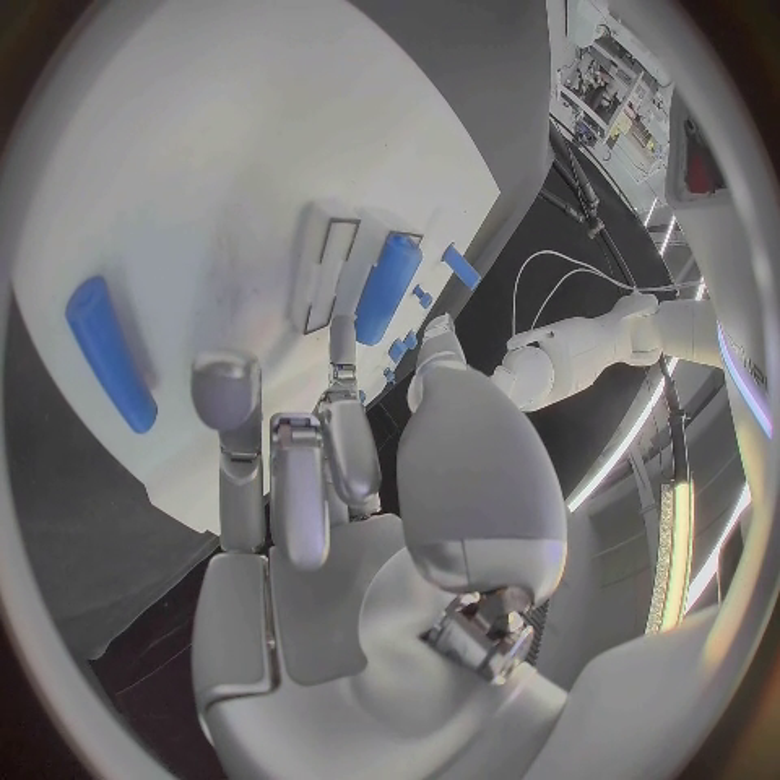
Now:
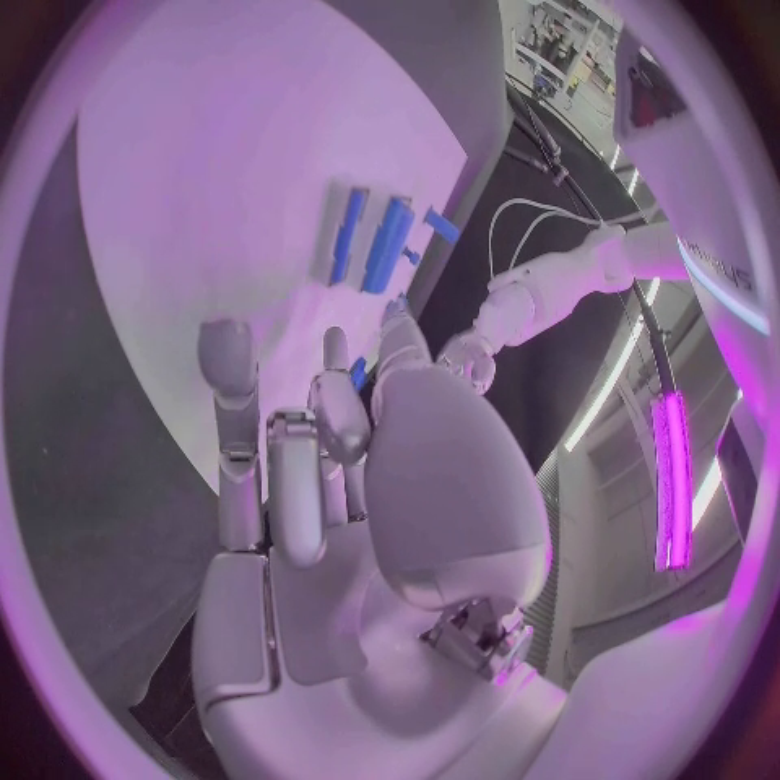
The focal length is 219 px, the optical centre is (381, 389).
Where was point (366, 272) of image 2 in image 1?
[356, 318]
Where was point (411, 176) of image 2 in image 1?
[428, 208]
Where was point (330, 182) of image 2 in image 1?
[306, 208]
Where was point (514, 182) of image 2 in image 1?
[546, 230]
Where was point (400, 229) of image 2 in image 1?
[402, 272]
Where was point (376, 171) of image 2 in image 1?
[377, 197]
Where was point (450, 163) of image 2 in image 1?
[482, 198]
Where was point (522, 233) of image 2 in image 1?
[549, 289]
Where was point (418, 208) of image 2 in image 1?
[432, 246]
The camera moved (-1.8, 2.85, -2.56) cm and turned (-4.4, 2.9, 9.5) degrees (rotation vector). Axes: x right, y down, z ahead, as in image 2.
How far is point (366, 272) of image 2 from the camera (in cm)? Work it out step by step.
In image 1: (356, 318)
Lens distortion: too large to triangulate
Depth ~ 15.8 cm
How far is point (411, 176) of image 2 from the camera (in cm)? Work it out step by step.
In image 1: (428, 208)
Lens distortion: too large to triangulate
Depth ~ 15.9 cm
